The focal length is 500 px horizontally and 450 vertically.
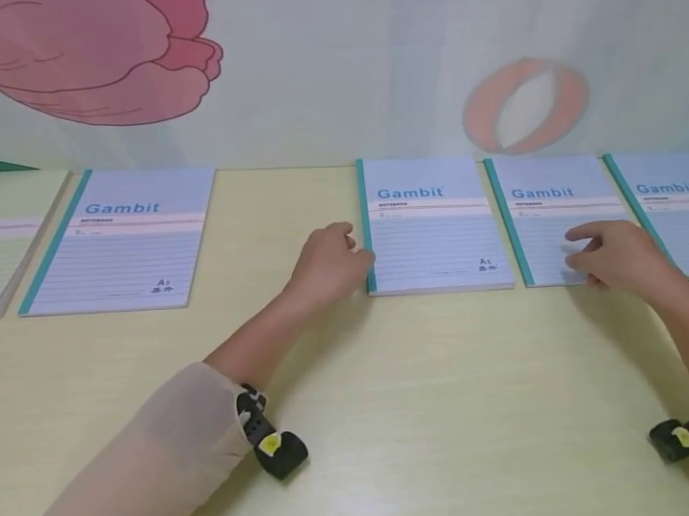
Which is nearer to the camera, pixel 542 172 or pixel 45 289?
pixel 45 289

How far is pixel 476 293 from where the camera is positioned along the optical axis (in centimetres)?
47.8

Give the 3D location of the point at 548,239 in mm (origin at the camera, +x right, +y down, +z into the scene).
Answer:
(219, -22, 515)

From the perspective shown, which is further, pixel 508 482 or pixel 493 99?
pixel 493 99

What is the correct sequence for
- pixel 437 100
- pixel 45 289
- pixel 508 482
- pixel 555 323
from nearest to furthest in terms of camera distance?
1. pixel 508 482
2. pixel 555 323
3. pixel 45 289
4. pixel 437 100

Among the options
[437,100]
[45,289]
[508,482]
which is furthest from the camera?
[437,100]

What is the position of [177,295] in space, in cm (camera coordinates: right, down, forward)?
(-15.5, 3.9, 49.3)

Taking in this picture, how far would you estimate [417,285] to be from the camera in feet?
1.571

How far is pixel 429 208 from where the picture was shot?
21.32 inches

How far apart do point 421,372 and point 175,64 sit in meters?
0.389

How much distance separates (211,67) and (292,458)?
0.391 metres

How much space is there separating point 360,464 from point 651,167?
52.1 cm

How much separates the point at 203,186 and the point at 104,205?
0.103 meters

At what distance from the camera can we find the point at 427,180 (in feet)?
1.878

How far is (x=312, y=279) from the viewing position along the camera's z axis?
1.249 ft

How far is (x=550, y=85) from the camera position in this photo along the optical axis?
51.3 cm

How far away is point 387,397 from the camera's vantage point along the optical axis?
1.368 feet

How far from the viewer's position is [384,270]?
48.5 cm

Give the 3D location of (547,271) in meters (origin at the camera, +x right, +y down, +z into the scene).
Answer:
(0.205, 0.015, 0.487)

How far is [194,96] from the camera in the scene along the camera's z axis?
51.2cm

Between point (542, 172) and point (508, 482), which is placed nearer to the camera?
point (508, 482)

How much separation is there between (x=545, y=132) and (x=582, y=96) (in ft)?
0.208

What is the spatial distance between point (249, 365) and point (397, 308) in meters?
0.170
